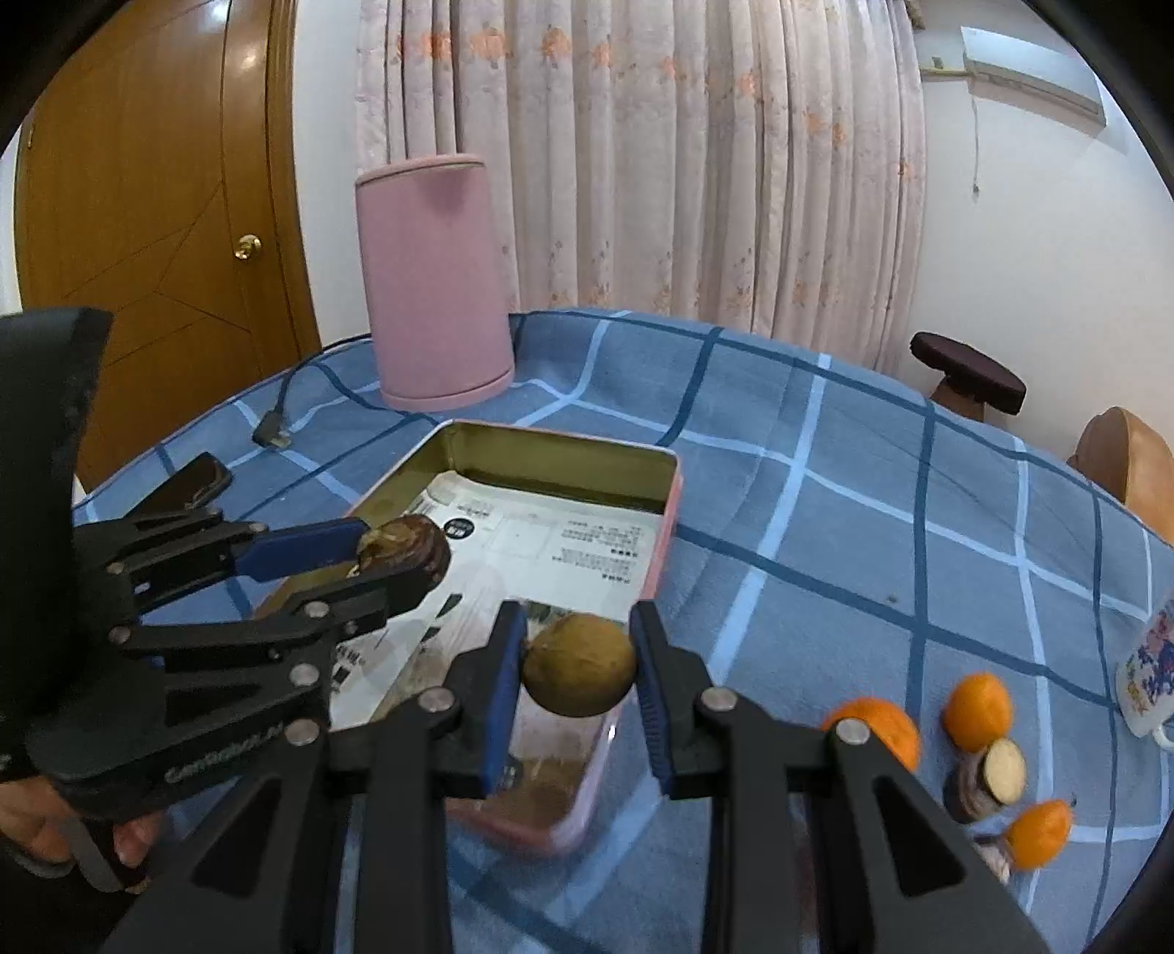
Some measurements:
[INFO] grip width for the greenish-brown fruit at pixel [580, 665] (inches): 1.0
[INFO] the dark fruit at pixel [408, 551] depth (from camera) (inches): 6.2
